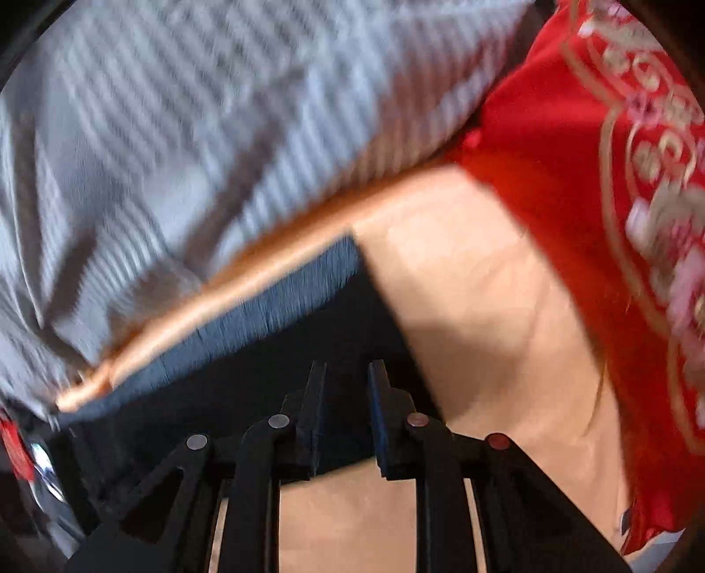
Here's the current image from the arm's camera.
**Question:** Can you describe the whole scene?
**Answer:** A dark gripper reaches over a peach-coloured cloth surface where a black piece of fabric with a grey-blue band lies. Grey and white striped fabric is bunched up along the top left, and red fabric with floral embroidery is on the right.

**Question:** Guess how far point [384, 124] is from the lens. [metres] Use a full sentence.
**Answer:** The distance between the lens and point [384, 124] is 0.164 meters.

**Question:** How far is the striped blanket near [198, 132] away from point [209, 463], in metres? Use a full sentence.
**Answer:** Between the striped blanket near [198, 132] and point [209, 463], the distance is 0.187 meters.

**Question:** Hey, which is nearer the camera, point [419, 171] or the striped blanket near [198, 132]? Use a full sentence.
**Answer:** Of point [419, 171] and the striped blanket near [198, 132], nearest the camera position is the striped blanket near [198, 132].

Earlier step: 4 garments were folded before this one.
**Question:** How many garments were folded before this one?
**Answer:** 4 garments

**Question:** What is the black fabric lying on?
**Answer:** The black fabric is lying on a peach-coloured cloth surface.

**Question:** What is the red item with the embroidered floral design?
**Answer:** A piece of decorated fabric

**Question:** what depth is point [263, 110] at
[metres] Use a full sentence.
**Answer:** The camera is separated from point [263, 110] by 0.143 meters.

